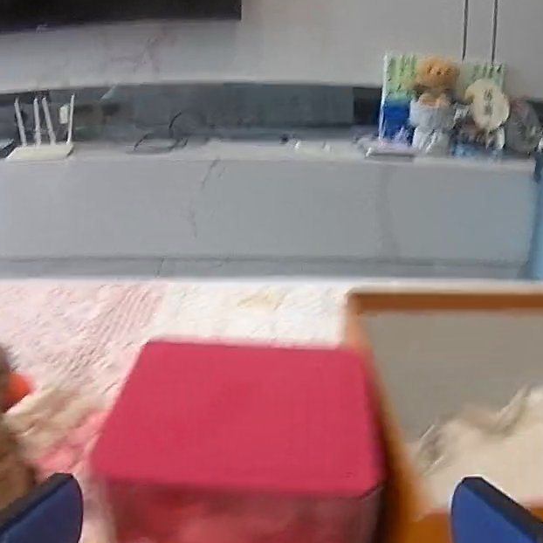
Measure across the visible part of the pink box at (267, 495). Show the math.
Physical span ~ 10.9 cm
Edge pixels: (103, 491), (378, 498)
Span in pixels = sqrt((378 - 103)**2 + (498 - 491)**2) = 275 px
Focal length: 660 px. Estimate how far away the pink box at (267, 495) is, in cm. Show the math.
Depth = focal length * physical span / span in pixels = 660 * 10.9 / 275 = 26.2 cm
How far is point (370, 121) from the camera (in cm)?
197.7
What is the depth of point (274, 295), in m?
0.68
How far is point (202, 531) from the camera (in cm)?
26.2
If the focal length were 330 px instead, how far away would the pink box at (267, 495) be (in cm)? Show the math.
Depth = focal length * physical span / span in pixels = 330 * 10.9 / 275 = 13.1 cm
